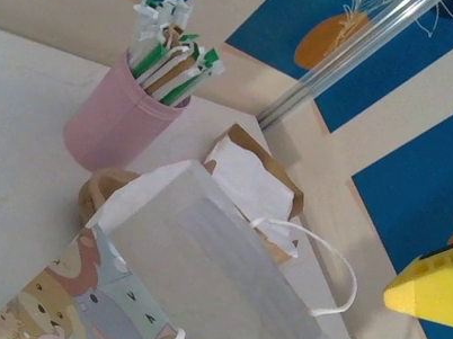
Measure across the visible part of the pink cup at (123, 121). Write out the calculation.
Physical size ≈ 9.7 cm
Edges: (90, 95), (150, 143)
Size in the image = √((150 - 90)² + (143 - 95)²) = 77 px
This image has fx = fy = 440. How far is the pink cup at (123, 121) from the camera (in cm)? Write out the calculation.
Distance from the camera = focal length · physical size / size in the image = 440 · 9.7 / 77 = 55.4 cm
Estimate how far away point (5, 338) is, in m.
0.316
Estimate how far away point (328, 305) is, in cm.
87.5
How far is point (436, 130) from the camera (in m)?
0.825
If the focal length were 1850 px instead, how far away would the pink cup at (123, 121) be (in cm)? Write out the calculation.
Distance from the camera = focal length · physical size / size in the image = 1850 · 9.7 / 77 = 233.1 cm
